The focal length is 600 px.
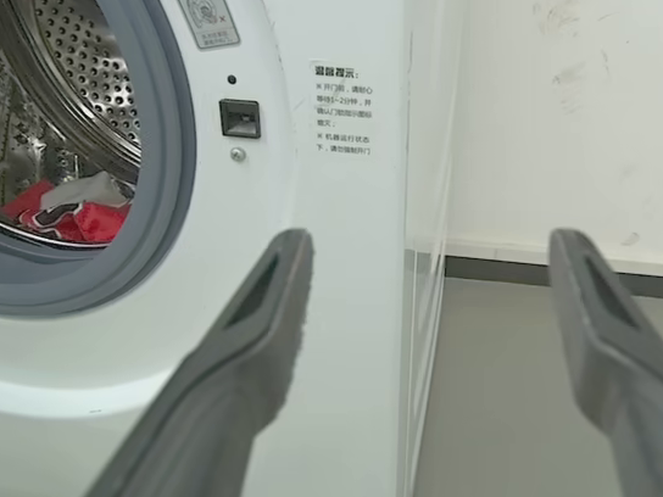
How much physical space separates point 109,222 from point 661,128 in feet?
2.452

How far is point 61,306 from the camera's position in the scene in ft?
1.532

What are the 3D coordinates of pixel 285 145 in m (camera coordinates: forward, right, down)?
(0.352, -0.026, -0.060)

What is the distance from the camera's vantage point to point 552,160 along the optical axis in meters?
0.904

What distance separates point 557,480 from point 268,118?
0.571 meters

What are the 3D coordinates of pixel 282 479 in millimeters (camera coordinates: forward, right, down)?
(483, -37, 177)

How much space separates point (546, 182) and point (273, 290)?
90.6 cm

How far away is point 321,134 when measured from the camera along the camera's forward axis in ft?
1.063

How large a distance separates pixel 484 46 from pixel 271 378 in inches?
33.73

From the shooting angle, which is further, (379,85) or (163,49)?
(163,49)

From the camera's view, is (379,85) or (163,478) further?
(379,85)

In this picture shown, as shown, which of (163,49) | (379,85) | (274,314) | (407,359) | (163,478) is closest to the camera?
(163,478)

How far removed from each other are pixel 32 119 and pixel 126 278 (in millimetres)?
454

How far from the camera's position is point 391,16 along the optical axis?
28.3 centimetres

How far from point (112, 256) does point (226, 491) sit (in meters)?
0.379

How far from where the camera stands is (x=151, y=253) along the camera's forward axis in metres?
0.423

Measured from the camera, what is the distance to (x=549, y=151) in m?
0.899

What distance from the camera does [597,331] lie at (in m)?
0.084

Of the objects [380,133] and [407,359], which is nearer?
[380,133]

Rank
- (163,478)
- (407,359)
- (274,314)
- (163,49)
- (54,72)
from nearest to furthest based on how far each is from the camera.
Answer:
1. (163,478)
2. (274,314)
3. (163,49)
4. (407,359)
5. (54,72)

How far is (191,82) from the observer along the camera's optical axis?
351 mm

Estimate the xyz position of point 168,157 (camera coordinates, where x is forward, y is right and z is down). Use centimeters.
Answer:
(37.8, -9.7, -5.6)

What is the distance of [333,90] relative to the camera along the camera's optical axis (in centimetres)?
31.0
